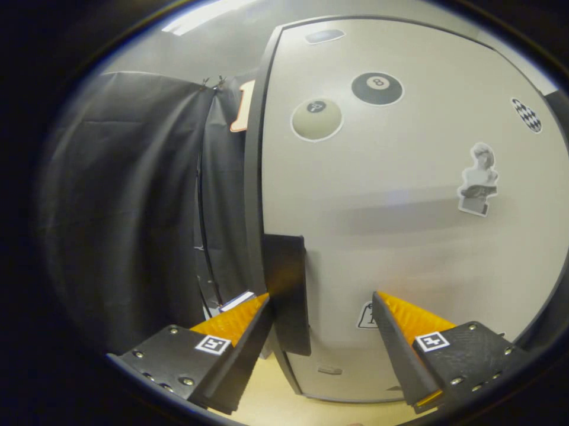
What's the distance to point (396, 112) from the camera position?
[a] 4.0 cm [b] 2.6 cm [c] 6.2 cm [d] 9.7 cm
[d] 9.7 cm
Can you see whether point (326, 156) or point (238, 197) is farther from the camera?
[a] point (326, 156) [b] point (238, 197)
[b] point (238, 197)
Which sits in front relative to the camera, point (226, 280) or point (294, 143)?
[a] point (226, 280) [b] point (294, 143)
[b] point (294, 143)
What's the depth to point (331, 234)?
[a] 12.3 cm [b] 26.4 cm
[a] 12.3 cm
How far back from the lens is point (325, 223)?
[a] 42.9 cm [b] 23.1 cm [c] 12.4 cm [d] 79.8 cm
[c] 12.4 cm
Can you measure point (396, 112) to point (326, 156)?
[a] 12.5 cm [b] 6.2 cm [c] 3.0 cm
[b] 6.2 cm
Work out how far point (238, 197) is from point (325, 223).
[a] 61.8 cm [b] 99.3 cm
[a] 61.8 cm
